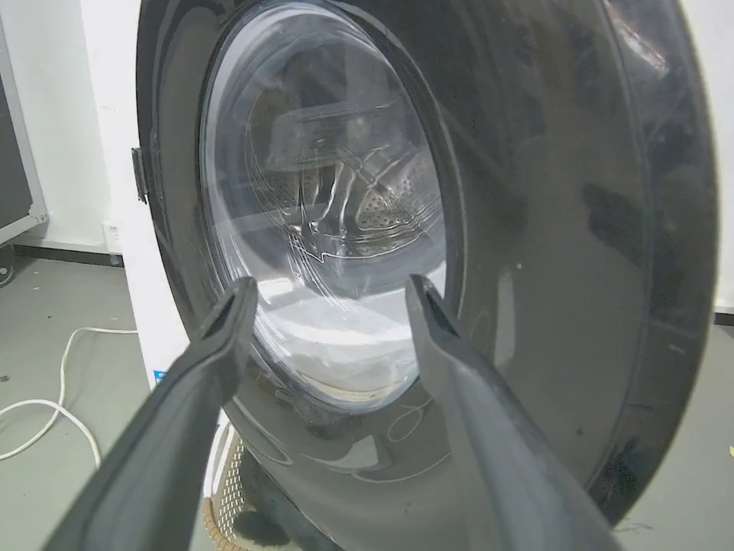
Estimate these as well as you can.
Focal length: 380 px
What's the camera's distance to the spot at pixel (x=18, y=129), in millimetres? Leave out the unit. 896
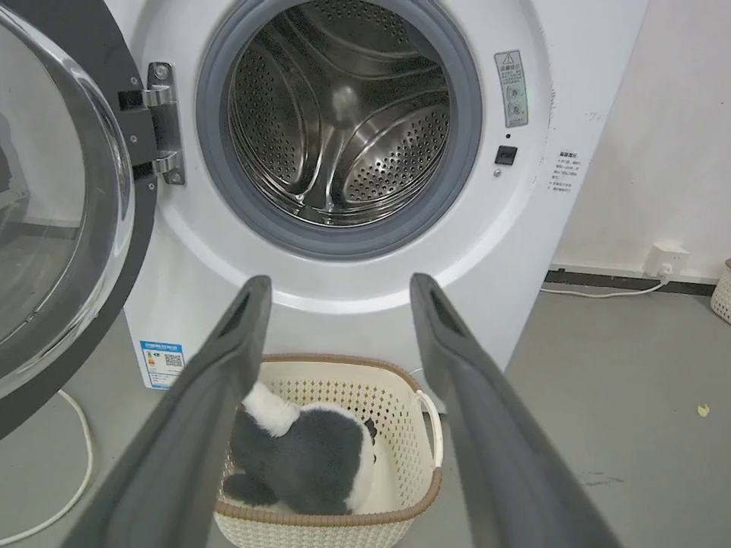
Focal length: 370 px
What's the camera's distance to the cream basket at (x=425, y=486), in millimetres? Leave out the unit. 453
